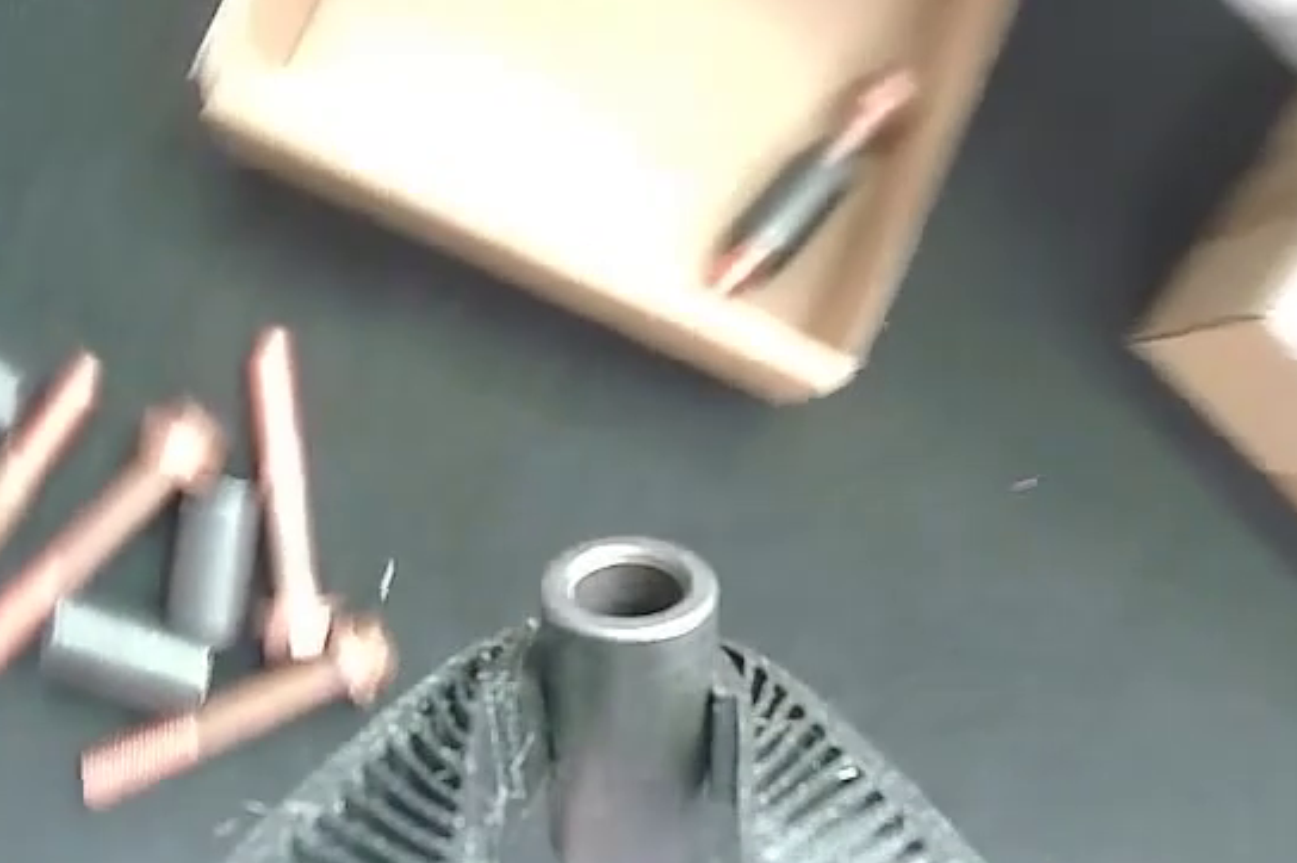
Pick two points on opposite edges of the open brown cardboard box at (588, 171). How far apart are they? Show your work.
Actual span ≈ 16.8 cm
Opposite edges: (270, 171), (945, 171)
Span in pixels = 945 − 270 = 675 px
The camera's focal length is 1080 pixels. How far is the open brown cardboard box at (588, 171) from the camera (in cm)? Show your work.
Distance from the camera = focal length × actual span ÷ span in pixels = 1080 × 16.8 ÷ 675 = 26.9 cm
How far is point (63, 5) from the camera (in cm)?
26.1
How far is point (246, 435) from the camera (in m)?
0.272
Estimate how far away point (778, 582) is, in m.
0.307
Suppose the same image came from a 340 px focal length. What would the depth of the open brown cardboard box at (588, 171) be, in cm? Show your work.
Distance from the camera = focal length × actual span ÷ span in pixels = 340 × 16.8 ÷ 675 = 8.5 cm
